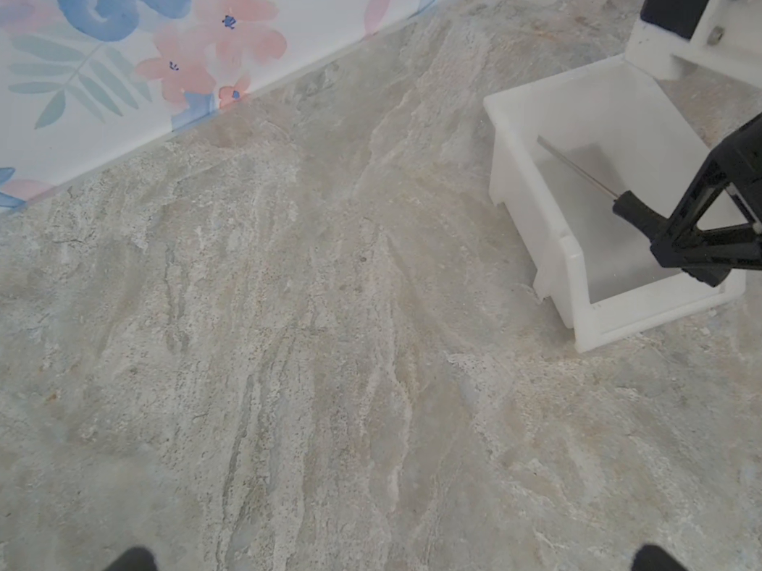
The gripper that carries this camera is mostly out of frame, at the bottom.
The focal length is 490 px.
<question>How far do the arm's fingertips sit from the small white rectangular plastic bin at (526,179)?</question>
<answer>That's about 10.6 inches.</answer>
